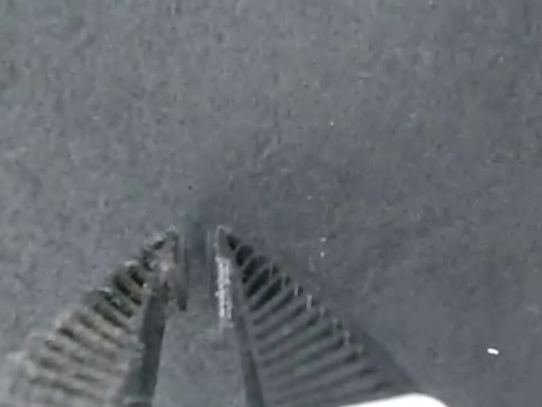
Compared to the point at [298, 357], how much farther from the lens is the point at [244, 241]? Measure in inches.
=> The range offset of the point at [244, 241] beyond the point at [298, 357] is 1.5 in.
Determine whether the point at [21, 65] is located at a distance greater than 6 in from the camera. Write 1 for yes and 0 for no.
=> 0
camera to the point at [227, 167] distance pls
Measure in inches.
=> The z-distance from the camera to the point at [227, 167] is 4.9 in.
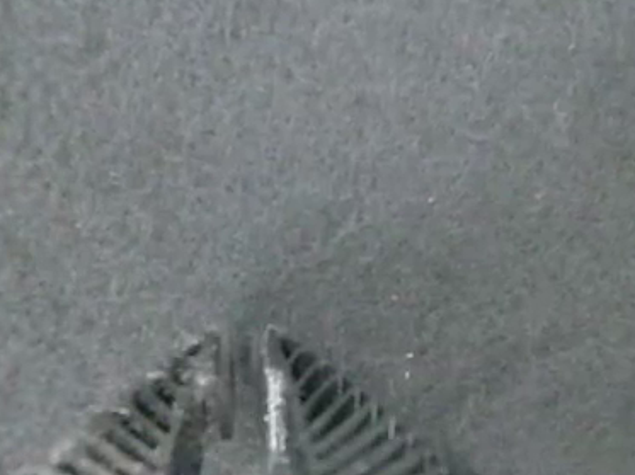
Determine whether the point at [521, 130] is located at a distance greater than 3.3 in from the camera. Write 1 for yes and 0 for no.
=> 1
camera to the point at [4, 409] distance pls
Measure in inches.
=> The z-distance from the camera to the point at [4, 409] is 5.1 in.
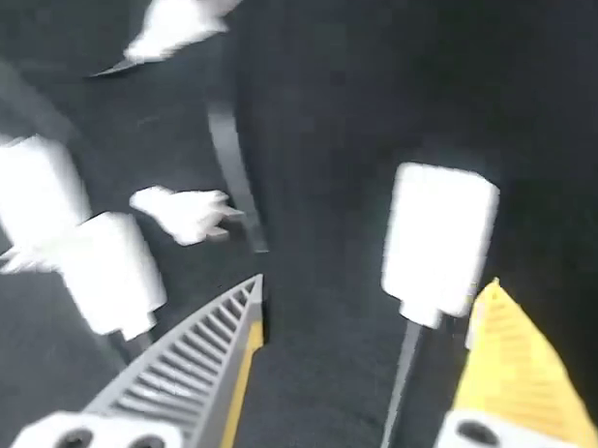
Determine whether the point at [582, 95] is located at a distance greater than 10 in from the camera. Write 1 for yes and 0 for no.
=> 0
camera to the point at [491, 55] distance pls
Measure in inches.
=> The z-distance from the camera to the point at [491, 55] is 6.7 in.
